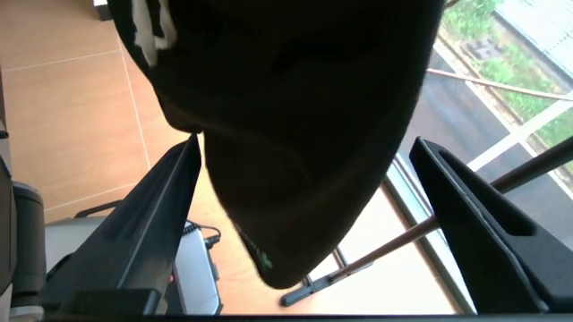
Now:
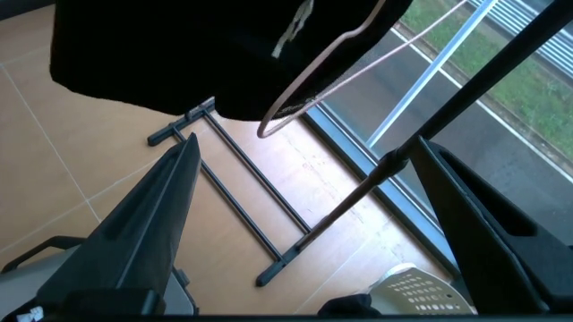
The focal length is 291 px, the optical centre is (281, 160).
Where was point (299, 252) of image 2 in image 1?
[331, 284]
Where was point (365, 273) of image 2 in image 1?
out of view
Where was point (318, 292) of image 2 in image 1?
out of view
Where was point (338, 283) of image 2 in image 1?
out of view
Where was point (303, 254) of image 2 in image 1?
[333, 286]
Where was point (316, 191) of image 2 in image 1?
[361, 229]
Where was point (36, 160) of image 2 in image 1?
[124, 133]
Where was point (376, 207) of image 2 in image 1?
[421, 262]
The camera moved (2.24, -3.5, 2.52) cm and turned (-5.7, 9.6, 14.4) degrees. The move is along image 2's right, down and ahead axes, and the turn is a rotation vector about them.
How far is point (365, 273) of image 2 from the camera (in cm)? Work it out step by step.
In image 1: out of view, so can't triangulate
Estimated depth ≈ 108.7 cm
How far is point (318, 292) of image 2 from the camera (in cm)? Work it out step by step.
In image 1: out of view, so can't triangulate
Estimated depth ≈ 103.6 cm
